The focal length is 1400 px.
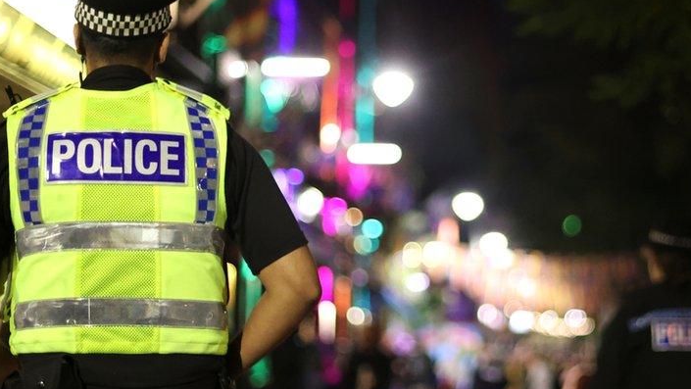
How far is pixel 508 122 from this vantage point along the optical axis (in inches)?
1065

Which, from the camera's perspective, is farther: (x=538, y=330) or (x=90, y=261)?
(x=538, y=330)

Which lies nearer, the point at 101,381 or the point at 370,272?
the point at 101,381

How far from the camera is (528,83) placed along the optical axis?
26.5m

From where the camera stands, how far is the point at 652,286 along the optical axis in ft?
20.8

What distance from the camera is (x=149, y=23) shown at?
10.7 ft

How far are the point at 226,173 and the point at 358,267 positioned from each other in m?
38.2

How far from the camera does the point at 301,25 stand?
31799 millimetres

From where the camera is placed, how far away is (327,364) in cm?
3408

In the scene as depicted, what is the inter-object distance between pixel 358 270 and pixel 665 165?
21177 millimetres

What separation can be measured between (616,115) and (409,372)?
39.3 ft

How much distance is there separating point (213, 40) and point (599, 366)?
1090cm

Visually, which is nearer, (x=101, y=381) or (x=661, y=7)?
(x=101, y=381)

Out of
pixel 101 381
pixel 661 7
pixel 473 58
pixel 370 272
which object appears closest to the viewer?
pixel 101 381

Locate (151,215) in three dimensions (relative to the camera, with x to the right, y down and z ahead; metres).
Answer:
(-0.44, 0.05, 3.15)

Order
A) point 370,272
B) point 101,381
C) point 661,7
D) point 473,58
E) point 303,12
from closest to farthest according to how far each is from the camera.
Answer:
point 101,381, point 661,7, point 303,12, point 370,272, point 473,58

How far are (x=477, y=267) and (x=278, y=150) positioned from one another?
38.0m

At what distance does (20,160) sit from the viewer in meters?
3.16

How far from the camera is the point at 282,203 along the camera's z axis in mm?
3226

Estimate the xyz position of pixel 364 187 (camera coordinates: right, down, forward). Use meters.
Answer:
(0.57, -0.21, 42.35)

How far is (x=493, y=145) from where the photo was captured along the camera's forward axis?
33.0 meters

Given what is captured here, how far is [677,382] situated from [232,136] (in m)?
3.52

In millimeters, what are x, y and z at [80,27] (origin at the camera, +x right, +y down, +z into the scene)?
(-621, -391, 3295)
